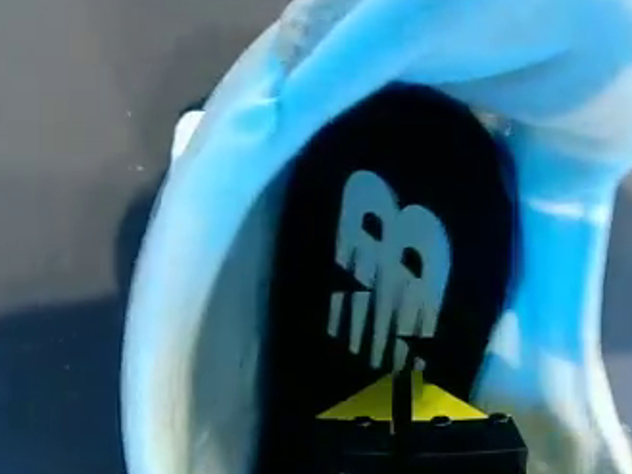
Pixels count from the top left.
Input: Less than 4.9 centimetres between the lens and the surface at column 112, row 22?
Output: No
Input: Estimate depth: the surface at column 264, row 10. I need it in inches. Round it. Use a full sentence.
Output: The distance between the lens and the surface at column 264, row 10 is 5 inches.
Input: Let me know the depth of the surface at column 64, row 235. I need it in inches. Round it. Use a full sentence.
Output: The surface at column 64, row 235 has a depth from the camera of 5 inches.
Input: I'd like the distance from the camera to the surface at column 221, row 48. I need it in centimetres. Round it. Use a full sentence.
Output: The range from the camera to the surface at column 221, row 48 is 13 centimetres.
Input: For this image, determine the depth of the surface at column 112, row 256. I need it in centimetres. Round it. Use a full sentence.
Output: Relative to the camera, the surface at column 112, row 256 sits at a depth of 12 centimetres.
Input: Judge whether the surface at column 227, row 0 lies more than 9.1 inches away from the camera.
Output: No
